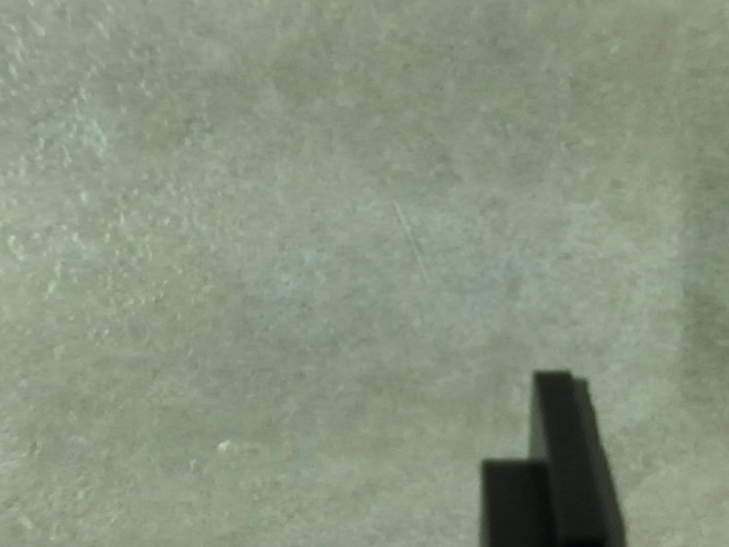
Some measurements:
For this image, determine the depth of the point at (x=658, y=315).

19.9 centimeters.

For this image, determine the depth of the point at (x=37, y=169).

19.0 centimeters.

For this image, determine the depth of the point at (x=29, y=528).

22.1 centimeters.

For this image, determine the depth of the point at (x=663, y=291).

19.7 centimeters.

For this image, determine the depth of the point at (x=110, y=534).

22.2 centimeters.

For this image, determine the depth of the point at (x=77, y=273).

19.8 centimeters.

